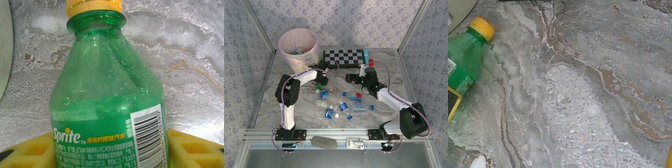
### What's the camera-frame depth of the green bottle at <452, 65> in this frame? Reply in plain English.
I'd say 29.4 cm.

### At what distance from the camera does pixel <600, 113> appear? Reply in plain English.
About 26.6 cm from the camera.

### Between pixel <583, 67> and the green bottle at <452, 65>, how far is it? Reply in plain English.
13.5 cm

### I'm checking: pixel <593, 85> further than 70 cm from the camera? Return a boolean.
false

